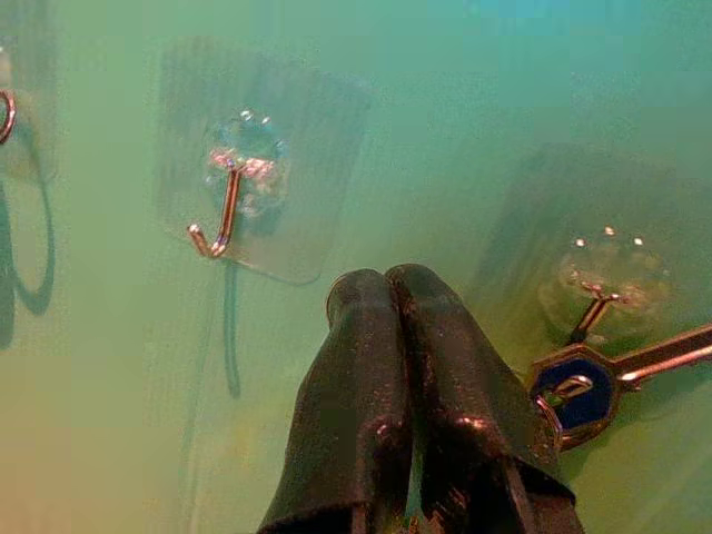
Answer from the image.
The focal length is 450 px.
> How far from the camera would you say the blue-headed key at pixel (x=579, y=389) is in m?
0.105
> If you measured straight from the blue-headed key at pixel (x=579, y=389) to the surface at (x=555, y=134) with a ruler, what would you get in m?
0.059
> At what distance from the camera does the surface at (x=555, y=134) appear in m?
0.099
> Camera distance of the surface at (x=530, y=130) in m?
0.101
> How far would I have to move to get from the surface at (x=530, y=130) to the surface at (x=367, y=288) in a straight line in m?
0.053
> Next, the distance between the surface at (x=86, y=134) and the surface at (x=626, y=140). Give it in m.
0.144
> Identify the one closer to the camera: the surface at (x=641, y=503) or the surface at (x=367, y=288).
surface at (x=367, y=288)
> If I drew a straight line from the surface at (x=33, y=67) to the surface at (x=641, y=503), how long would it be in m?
0.207
